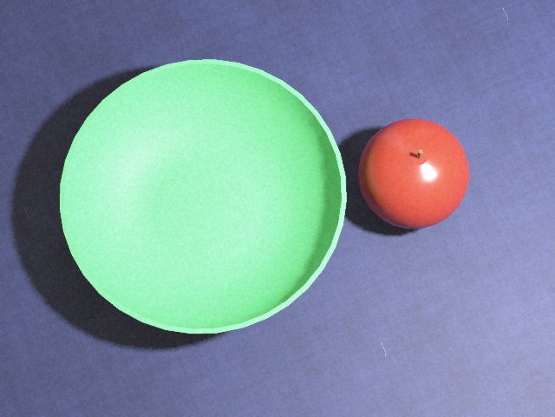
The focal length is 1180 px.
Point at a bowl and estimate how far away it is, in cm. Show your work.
Pixel: (203, 196)
Endpoints: (60, 196), (345, 196)
Span in the image = 345 - 60 = 285 px
Physical span ≈ 17.8 cm
Depth = focal length · physical span / span in the image = 1180 · 17.8 / 285 = 73.7 cm
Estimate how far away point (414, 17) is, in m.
0.82
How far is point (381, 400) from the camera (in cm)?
74.5
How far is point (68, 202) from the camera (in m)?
0.74
